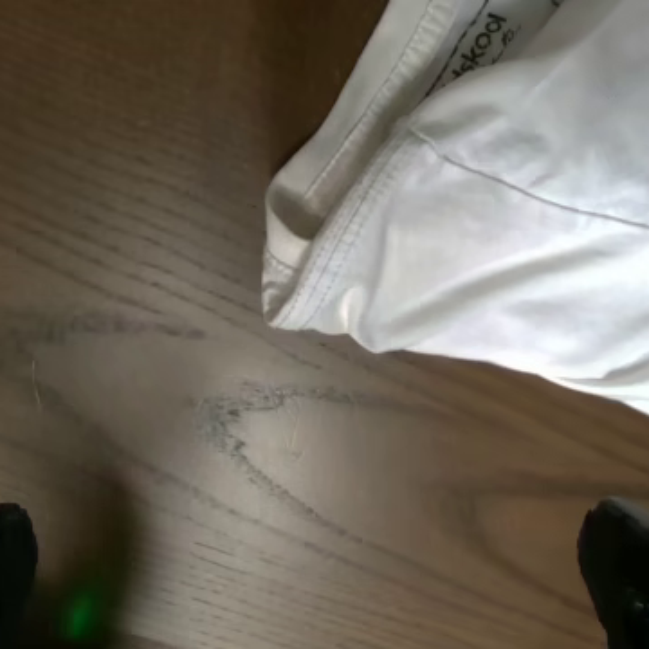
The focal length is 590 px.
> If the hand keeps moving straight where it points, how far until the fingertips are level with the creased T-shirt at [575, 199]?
127 mm
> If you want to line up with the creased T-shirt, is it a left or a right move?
right
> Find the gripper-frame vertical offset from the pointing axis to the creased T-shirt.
up by 23 mm
